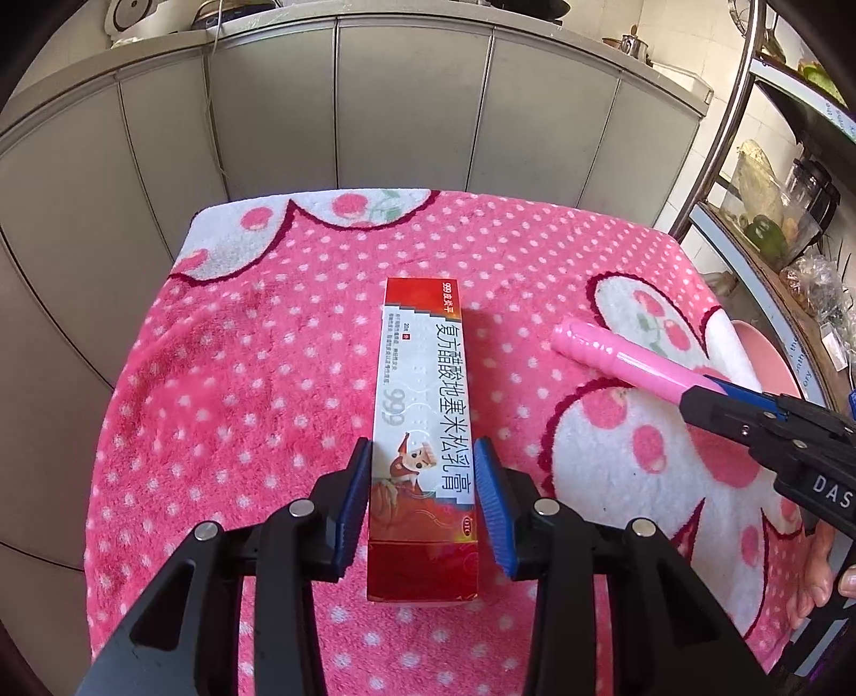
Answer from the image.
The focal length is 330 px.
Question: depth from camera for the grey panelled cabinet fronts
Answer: 69.4 cm.

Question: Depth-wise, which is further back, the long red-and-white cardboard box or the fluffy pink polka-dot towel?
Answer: The fluffy pink polka-dot towel.

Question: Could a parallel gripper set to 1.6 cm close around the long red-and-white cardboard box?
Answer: No.

